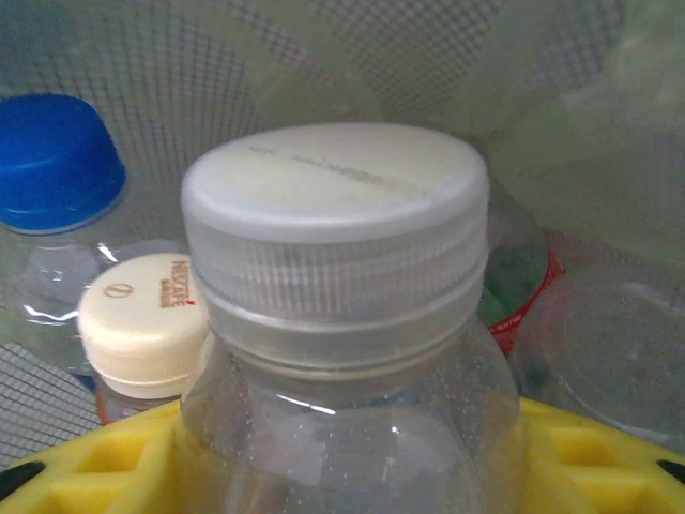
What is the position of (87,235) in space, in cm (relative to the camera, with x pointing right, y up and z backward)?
(-6.6, 0.6, -10.7)

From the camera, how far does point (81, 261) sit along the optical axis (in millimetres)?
107

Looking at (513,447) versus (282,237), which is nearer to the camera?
(282,237)

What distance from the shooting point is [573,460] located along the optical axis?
0.204ft

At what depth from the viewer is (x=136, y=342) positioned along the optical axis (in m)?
0.084

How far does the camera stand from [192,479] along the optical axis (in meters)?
0.066

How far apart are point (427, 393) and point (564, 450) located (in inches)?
0.97

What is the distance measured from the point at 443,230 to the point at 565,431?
0.149ft

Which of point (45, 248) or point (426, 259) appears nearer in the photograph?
point (426, 259)

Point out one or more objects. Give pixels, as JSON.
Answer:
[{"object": "clear bottle", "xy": [343, 343]}]

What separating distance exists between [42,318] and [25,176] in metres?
0.041

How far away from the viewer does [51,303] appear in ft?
0.360

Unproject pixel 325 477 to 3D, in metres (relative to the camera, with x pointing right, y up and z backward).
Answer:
(-0.002, -0.029, -0.055)

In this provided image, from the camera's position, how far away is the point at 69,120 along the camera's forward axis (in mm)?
99

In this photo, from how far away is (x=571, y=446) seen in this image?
0.070m

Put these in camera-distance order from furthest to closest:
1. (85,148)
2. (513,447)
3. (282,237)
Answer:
(85,148), (513,447), (282,237)

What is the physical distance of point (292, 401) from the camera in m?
0.060

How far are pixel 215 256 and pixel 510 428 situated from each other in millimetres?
56
